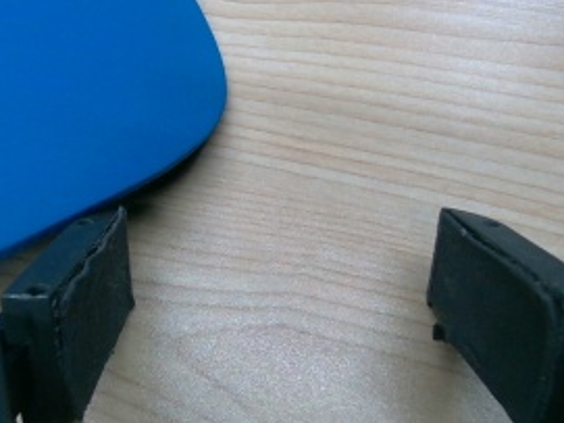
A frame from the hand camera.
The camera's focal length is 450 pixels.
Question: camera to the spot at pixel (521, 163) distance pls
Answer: The depth of the spot at pixel (521, 163) is 13.1 cm.

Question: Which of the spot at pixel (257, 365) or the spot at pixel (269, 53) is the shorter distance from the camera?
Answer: Between the spot at pixel (257, 365) and the spot at pixel (269, 53), the one that comes first in depth is the spot at pixel (257, 365).

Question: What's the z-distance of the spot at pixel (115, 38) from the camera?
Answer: The scene depth at the spot at pixel (115, 38) is 11.2 cm.

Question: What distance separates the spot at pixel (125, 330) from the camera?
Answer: Along the camera's viewing axis, the spot at pixel (125, 330) is 9.9 cm out.

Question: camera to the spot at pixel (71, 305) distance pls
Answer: The camera's distance to the spot at pixel (71, 305) comes out to 6.2 cm.

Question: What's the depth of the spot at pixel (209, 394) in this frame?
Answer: The z-distance from the camera to the spot at pixel (209, 394) is 9.4 cm.

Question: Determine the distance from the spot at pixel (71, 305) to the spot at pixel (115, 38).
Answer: The distance separating the spot at pixel (71, 305) and the spot at pixel (115, 38) is roughly 7.7 cm.

